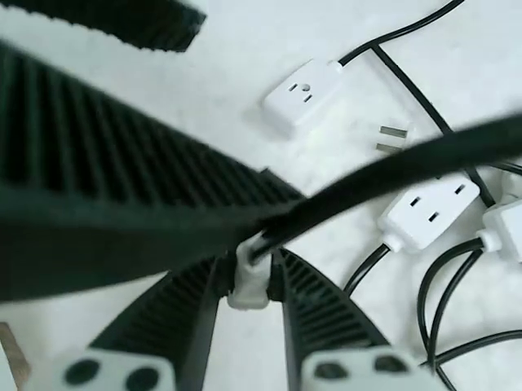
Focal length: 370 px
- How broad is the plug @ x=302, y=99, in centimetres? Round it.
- Best guess: 3 centimetres.
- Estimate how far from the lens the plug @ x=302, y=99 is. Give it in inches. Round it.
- I'd say 9 inches.
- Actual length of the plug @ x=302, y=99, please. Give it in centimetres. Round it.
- around 6 centimetres
